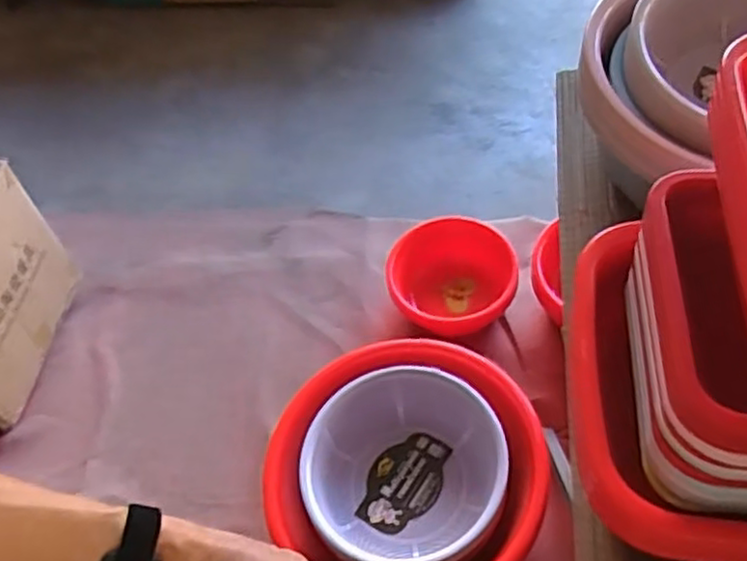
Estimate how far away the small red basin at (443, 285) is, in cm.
164.6
